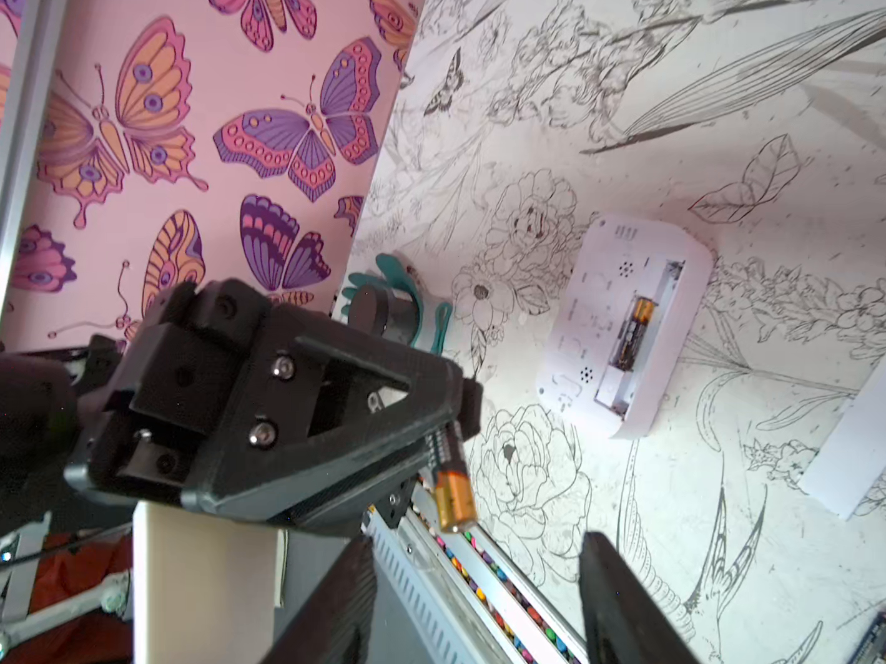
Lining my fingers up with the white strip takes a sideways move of 0.203 meters right.
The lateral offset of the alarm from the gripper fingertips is 0.082 meters right.
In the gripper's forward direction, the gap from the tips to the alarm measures 0.195 meters.
